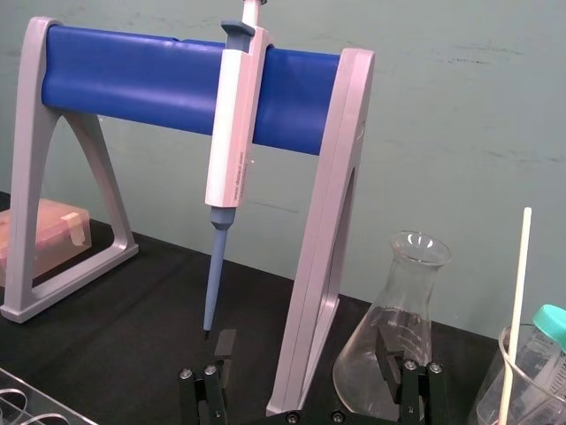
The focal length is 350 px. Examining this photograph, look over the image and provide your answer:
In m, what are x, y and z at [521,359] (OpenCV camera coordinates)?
(0.172, 0.104, 0.253)

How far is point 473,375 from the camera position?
0.34 metres

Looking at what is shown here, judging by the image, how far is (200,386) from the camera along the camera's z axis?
14.8 centimetres

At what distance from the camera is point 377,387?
0.26 meters

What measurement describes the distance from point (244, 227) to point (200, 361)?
471 mm

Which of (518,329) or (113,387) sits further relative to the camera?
(113,387)

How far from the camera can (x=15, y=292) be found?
33.1cm

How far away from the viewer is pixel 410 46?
1.742 feet

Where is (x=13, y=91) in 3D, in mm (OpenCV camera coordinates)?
(-704, -326, 891)

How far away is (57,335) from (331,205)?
29.6cm

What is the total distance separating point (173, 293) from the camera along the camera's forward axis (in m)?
0.41

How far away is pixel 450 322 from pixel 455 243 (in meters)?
0.17

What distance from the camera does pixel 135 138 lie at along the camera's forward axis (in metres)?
0.80

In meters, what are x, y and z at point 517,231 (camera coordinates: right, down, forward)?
(0.380, 0.022, 0.568)

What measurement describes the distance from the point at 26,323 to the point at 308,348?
0.29 meters

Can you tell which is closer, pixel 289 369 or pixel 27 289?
pixel 289 369

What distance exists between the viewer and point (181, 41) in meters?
0.27

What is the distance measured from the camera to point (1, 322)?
34.0 centimetres

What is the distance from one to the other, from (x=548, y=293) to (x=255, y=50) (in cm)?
63.1

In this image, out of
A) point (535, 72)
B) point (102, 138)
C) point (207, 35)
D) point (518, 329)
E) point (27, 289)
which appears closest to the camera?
point (518, 329)

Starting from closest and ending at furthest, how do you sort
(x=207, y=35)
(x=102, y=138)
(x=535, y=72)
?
(x=102, y=138) < (x=535, y=72) < (x=207, y=35)

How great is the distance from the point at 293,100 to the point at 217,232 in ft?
0.35
